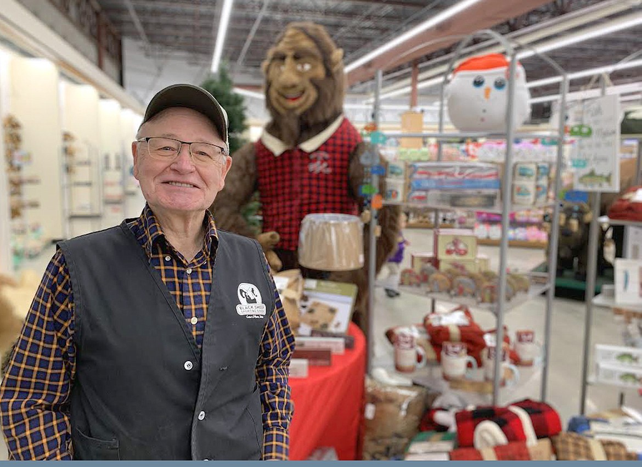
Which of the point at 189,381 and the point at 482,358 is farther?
the point at 482,358

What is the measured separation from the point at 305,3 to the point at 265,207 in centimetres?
708

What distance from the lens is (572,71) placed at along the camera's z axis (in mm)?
13336

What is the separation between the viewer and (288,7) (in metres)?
8.68

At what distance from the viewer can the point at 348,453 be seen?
6.95 ft

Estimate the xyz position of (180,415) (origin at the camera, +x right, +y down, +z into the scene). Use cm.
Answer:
(-23, 30, 81)

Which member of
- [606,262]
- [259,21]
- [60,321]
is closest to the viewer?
[60,321]

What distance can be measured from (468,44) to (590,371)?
7.92 metres

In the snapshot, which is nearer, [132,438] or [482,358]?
[132,438]

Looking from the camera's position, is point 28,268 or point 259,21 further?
point 259,21

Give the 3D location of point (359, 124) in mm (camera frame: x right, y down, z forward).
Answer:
(830, -2331, 10594)

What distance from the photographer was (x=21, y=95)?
4328 mm

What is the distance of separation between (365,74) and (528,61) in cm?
421

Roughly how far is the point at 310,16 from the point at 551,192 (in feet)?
24.7

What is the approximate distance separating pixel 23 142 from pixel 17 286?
2547 millimetres

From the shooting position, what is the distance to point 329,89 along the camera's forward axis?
2537 millimetres

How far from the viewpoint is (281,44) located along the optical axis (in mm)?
2553

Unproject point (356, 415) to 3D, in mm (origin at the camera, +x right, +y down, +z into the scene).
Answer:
(155, 797, 2168)

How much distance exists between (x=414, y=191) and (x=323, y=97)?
67 centimetres

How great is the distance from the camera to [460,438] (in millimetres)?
1869

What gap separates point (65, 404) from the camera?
32.4 inches

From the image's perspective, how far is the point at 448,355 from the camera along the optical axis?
2.53 meters

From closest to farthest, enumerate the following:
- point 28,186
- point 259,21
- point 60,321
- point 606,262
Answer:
point 60,321, point 28,186, point 606,262, point 259,21
